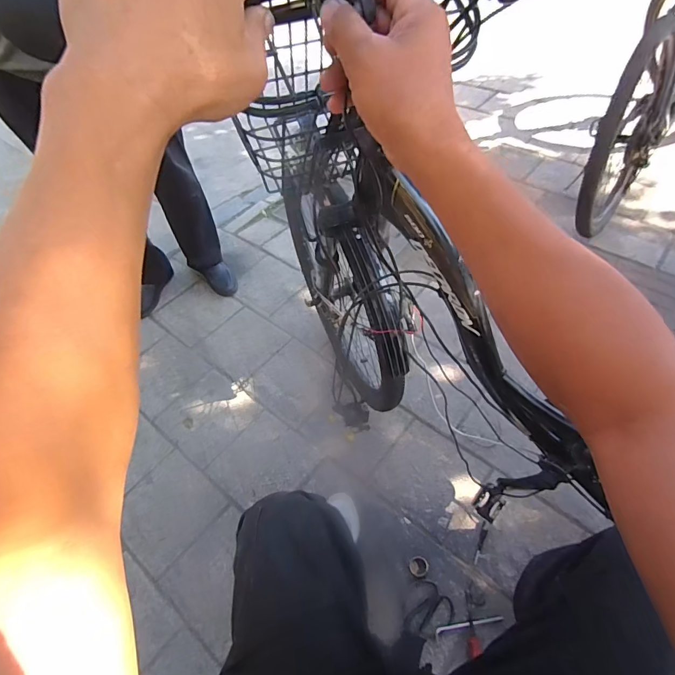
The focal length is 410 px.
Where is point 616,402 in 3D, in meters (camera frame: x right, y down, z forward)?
(0.180, 0.042, 0.257)

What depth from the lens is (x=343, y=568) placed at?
1.828 feet

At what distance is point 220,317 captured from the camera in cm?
136.7

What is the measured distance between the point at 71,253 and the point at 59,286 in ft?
0.054

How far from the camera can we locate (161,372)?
48.80 inches

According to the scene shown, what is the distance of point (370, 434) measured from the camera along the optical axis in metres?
1.105

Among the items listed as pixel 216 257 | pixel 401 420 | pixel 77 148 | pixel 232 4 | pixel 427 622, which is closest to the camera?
pixel 77 148

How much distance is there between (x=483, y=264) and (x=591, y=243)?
1432 mm

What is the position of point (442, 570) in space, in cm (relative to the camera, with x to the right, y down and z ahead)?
(25.5, 56.4, 96.0)

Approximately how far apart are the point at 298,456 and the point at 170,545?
373 millimetres

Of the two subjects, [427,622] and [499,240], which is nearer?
[499,240]

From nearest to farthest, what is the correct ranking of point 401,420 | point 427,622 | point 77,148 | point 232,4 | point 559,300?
1. point 77,148
2. point 232,4
3. point 559,300
4. point 427,622
5. point 401,420

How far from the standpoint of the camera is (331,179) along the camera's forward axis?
0.692 m

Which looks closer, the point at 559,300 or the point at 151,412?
the point at 559,300

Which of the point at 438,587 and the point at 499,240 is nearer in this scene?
the point at 499,240

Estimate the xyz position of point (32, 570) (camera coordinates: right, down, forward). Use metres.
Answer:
(-0.136, 0.104, 0.182)

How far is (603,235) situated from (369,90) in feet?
5.108

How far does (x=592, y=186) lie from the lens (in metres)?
1.180

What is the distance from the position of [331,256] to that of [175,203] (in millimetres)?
748

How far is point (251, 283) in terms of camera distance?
4.759 feet

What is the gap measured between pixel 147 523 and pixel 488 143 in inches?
78.74

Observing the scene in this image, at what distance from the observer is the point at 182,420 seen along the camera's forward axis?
3.788ft

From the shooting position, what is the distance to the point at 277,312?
135.5 cm
